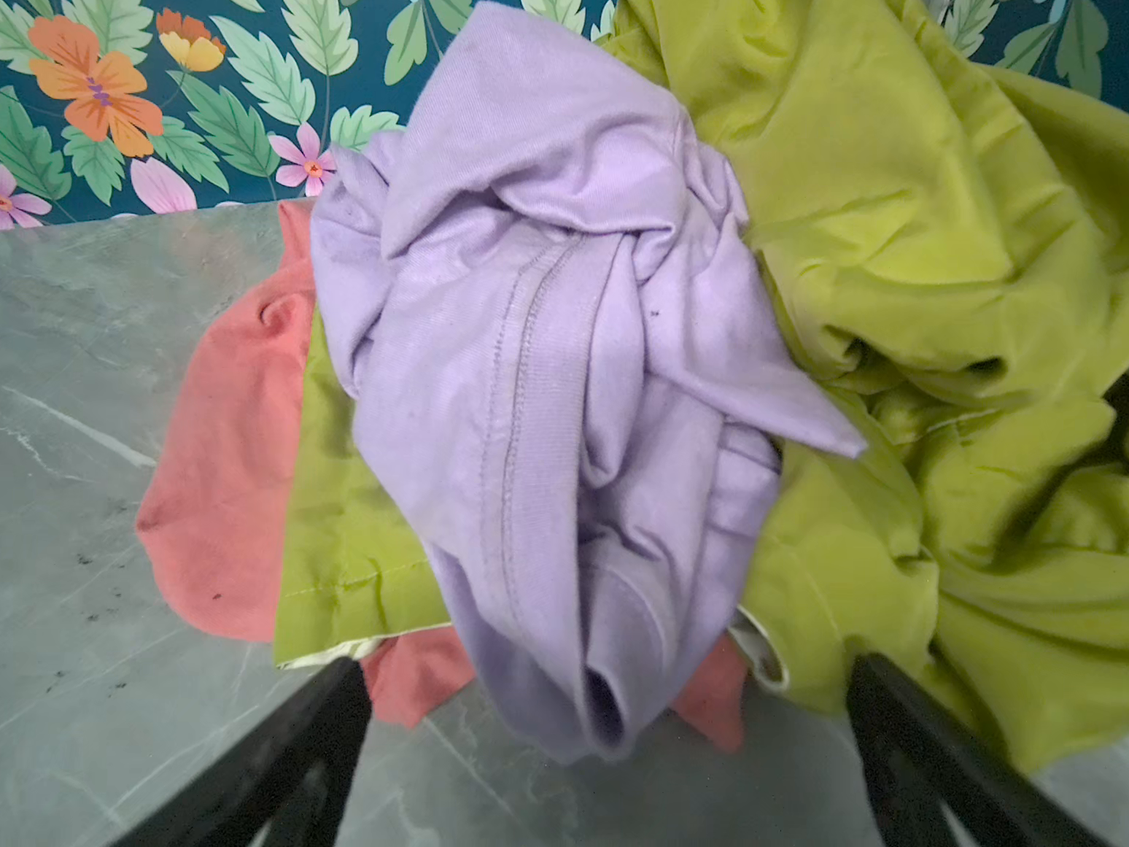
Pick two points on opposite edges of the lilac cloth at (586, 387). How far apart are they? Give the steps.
Physical size ~ 18.1 cm
Edge pixels: (426, 87), (719, 635)
Size in pixels = sqrt((719 - 426)**2 + (635 - 87)**2) = 621 px
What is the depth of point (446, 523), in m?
0.13
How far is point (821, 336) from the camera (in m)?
0.12
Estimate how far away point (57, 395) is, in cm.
26.0
